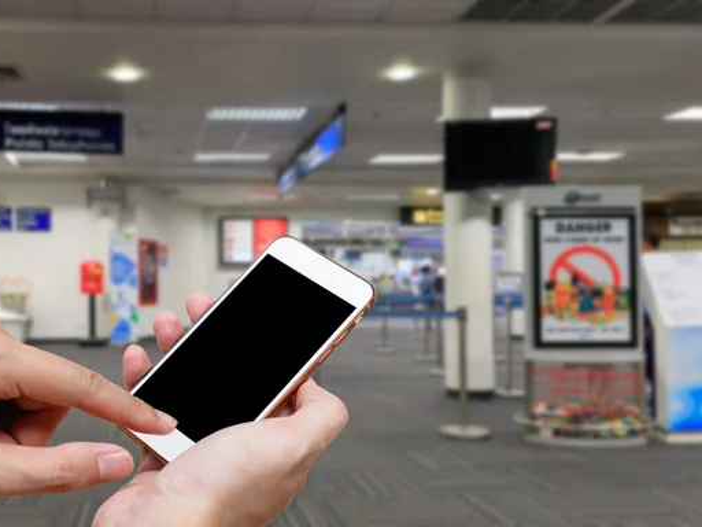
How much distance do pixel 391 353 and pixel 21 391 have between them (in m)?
10.4

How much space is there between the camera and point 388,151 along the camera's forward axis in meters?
11.5

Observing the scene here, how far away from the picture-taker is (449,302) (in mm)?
7161

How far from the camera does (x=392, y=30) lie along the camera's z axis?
18.6 ft

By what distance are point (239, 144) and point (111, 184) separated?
3488mm

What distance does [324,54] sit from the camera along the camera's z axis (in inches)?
242

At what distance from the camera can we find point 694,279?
5.29m

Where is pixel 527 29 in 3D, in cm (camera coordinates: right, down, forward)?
(132, -176, 576)

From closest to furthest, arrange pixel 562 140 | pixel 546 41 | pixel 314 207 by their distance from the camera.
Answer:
1. pixel 546 41
2. pixel 562 140
3. pixel 314 207

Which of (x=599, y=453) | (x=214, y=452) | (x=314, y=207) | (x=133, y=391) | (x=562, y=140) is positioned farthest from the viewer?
(x=314, y=207)

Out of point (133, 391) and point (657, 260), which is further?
point (657, 260)

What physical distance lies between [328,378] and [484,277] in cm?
231

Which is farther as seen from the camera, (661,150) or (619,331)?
(661,150)

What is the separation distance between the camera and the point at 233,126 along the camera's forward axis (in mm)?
9344

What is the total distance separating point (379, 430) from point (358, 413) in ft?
2.18

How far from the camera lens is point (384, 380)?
8.17 metres

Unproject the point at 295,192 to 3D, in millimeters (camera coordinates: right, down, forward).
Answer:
(-1126, -1431, 15502)

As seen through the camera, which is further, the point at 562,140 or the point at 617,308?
the point at 562,140

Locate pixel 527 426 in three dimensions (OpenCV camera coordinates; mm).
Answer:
(1202, 1109, 5229)

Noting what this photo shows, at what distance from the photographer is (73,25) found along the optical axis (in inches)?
212

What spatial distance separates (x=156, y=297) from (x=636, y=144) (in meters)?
9.23

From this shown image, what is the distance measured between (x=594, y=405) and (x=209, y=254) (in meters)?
13.8

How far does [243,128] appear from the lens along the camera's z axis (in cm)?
943
